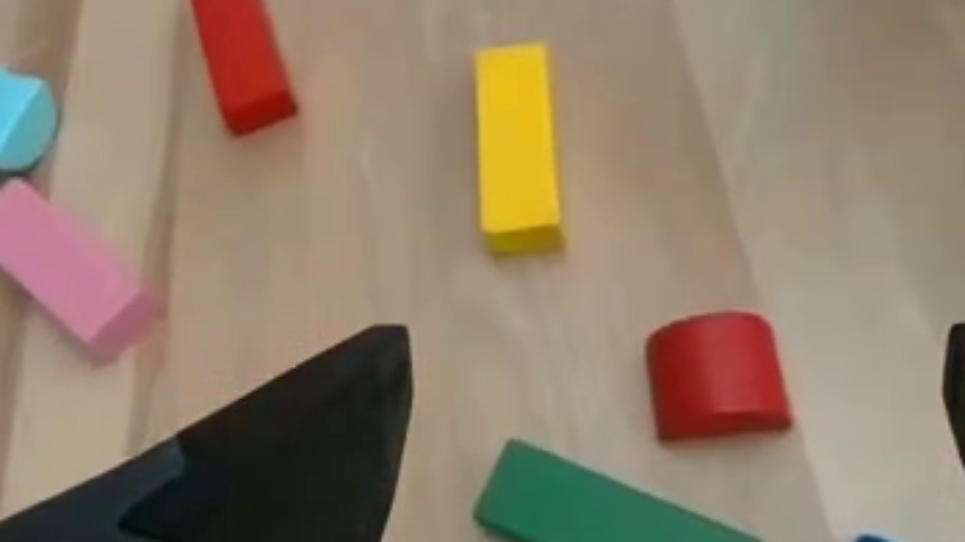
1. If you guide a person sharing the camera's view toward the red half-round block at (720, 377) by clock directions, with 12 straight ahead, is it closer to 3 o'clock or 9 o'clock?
3 o'clock
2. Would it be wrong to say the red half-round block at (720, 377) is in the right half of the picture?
no
